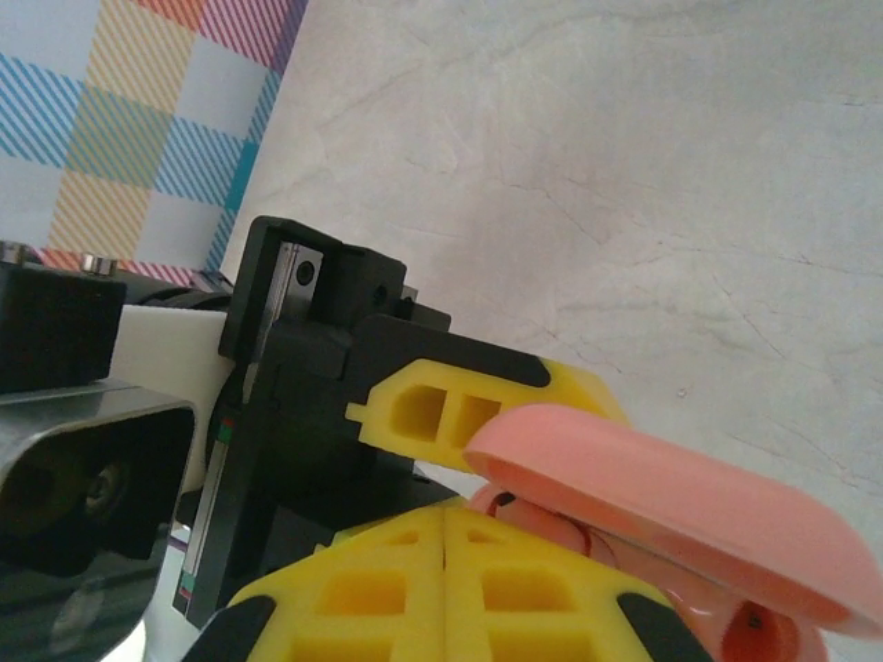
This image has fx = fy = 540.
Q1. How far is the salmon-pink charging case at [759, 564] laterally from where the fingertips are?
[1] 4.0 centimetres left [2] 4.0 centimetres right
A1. [2]

